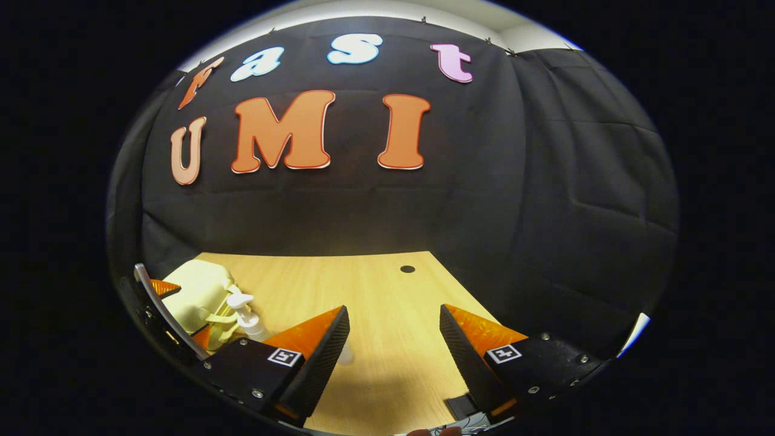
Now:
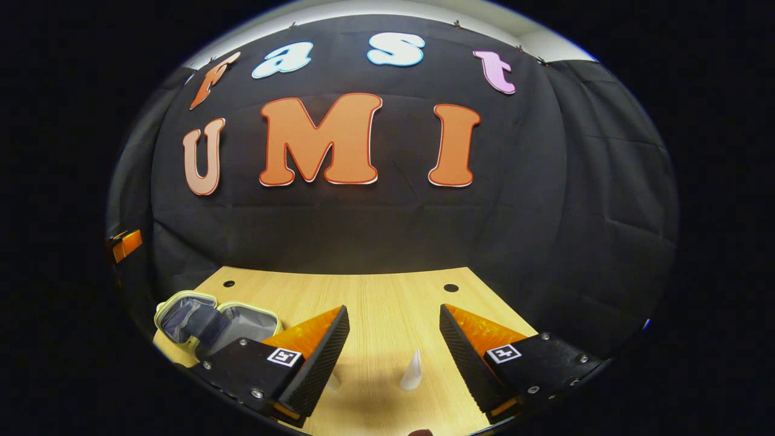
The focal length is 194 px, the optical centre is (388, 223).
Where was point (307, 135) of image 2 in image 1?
[271, 129]
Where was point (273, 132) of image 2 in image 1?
[243, 127]
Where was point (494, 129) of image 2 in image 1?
[447, 115]
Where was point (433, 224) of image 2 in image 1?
[386, 206]
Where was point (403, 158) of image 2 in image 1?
[354, 144]
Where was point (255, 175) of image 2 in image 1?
[228, 164]
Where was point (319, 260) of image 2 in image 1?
[283, 242]
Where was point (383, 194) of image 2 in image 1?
[337, 178]
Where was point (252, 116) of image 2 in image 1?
[228, 114]
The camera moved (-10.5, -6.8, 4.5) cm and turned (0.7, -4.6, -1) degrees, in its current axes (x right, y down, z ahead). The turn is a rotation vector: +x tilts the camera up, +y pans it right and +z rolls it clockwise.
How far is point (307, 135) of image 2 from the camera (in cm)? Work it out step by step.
Same point in image 1: (271, 129)
Lens distortion: too large to triangulate
Estimated depth ≈ 47.1 cm
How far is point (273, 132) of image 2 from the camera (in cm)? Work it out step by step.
Same point in image 1: (243, 127)
Lens distortion: too large to triangulate
Estimated depth ≈ 44.1 cm
